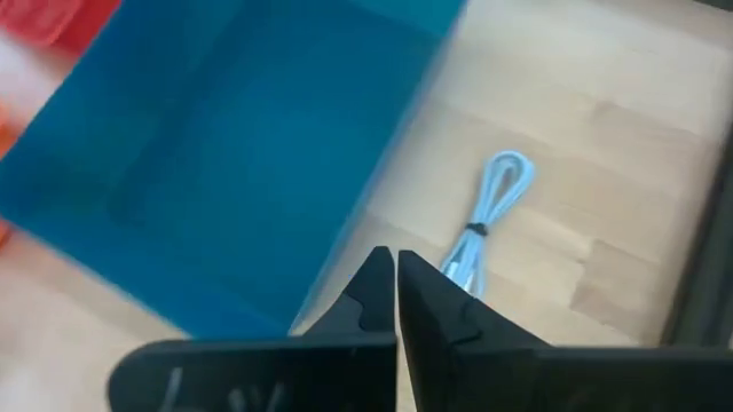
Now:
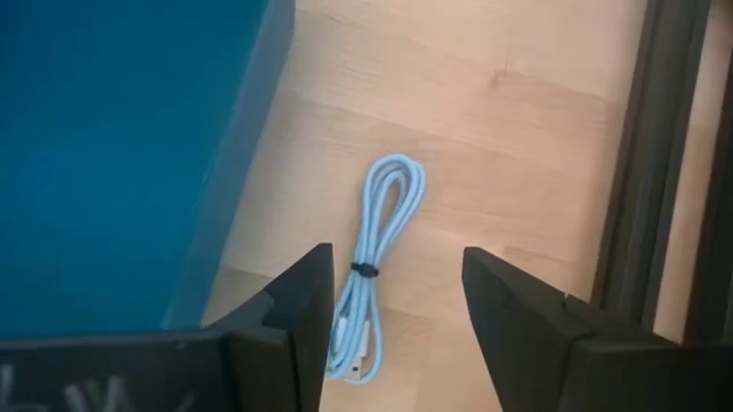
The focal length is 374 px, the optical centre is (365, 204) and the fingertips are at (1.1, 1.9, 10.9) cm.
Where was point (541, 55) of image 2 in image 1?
[640, 95]
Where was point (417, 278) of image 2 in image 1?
[514, 250]
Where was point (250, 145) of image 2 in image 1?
[405, 127]
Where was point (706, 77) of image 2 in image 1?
out of view
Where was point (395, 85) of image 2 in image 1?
[518, 102]
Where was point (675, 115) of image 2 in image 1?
out of view
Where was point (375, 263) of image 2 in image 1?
[486, 226]
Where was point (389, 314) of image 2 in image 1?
[490, 271]
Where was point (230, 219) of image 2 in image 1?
[378, 178]
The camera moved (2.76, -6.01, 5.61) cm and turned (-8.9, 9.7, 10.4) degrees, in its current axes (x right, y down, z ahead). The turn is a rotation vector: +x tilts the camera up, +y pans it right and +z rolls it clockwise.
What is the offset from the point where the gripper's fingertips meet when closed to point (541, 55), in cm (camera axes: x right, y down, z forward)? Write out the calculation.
Same point in image 1: (640, 95)
Lens distortion: small
Corrected for the turn = (640, 95) rotated by (8.9, -9.7, -10.4) degrees = (539, 1)
Parallax in y = 1 - 55 = -54 px
Pixels from centre = 1 - 204 = -203 px
Depth = (focal length * move down - pixels from centre * move ahead) / parallax = (374 * (-6.01) - (-203) * 5.61) / (-54) = (-2247.74 - (-1138.83)) / (-54) = -1108.91 / (-54) = 20.5 cm
Right of the camera = (x - centre x) * depth / focal length = (541 - 365) * 20.5 / 374 = 9.6 cm
Down from the camera = (y - centre y) * depth / focal length = (55 - 204) * 20.5 / 374 = -8.2 cm
From the fingertips = (right, down, depth) - fingertips = (9.6, -8.2, 20.5) - (1.1, 1.9, 10.9) = (8.5, -10.1, 9.6) cm
Between the fingers? no
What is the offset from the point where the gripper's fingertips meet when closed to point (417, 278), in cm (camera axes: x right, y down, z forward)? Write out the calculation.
Same point in image 1: (514, 250)
Lens distortion: small
Corrected for the turn = (514, 250) rotated by (8.9, -9.7, -10.4) degrees = (445, 170)
Parallax in y = 170 - 278 = -108 px
Pixels from centre = 170 - 204 = -34 px
Depth = (focal length * move down - pixels from centre * move ahead) / parallax = (374 * (-6.01) - (-34) * 5.61) / (-108) = (-2247.74 - (-190.74)) / (-108) = -2057 / (-108) = 19.0 cm
Right of the camera = (x - centre x) * depth / focal length = (417 - 365) * 19.0 / 374 = 2.6 cm
Down from the camera = (y - centre y) * depth / focal length = (278 - 204) * 19.0 / 374 = 3.8 cm
From the fingertips = (right, down, depth) - fingertips = (2.6, 3.8, 19.0) - (1.1, 1.9, 10.9) = (1.5, 1.9, 8.1) cm
Between the fingers? no
